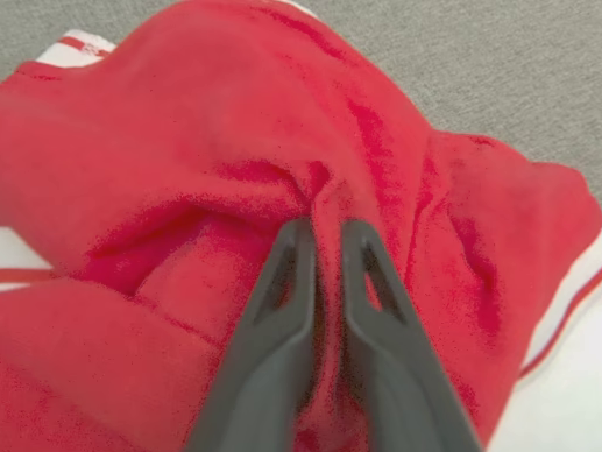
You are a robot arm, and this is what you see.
**Question:** Estimate how far from the lens the red garment at pixel (161, 110) is.
**Answer:** 13.7 centimetres

**Question:** Point (573, 282) closer than 30 centimetres to the lens? Answer yes or no.
**Answer:** yes

**Question:** What is the depth value of point (285, 128)?
**Answer:** 12.0 centimetres

**Question:** Work out how far point (462, 242) is from the camera's viewpoint.
**Answer:** 13.8 centimetres

**Question:** 20 centimetres — is point (484, 70) closer than that to the camera? Answer yes or no.
**Answer:** no

